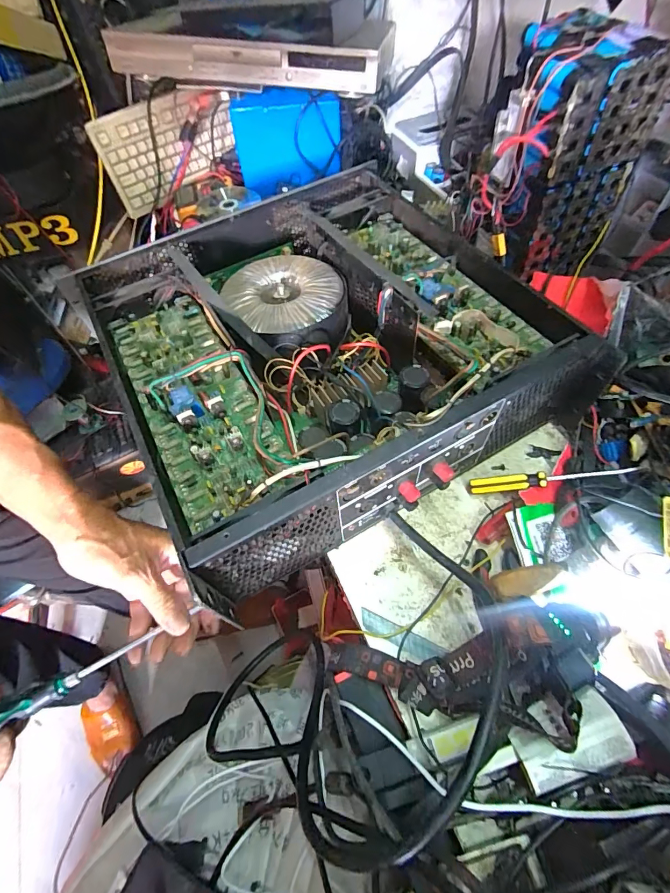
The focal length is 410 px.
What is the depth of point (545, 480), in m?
0.426
